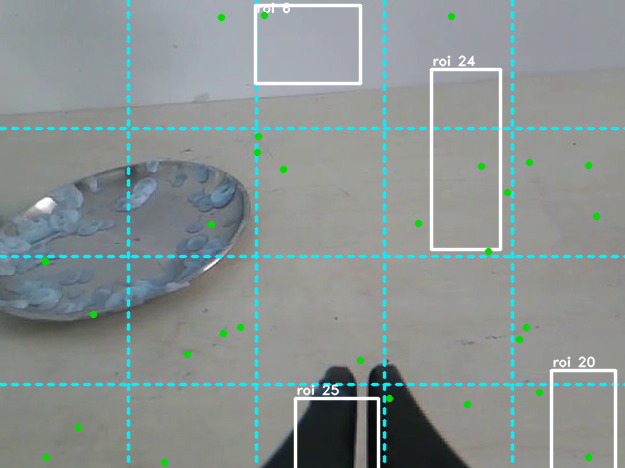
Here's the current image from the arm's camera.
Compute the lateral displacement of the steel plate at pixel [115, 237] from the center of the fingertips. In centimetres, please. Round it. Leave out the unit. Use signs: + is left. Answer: 20
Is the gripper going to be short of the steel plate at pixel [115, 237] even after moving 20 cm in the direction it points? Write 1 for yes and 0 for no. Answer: 1
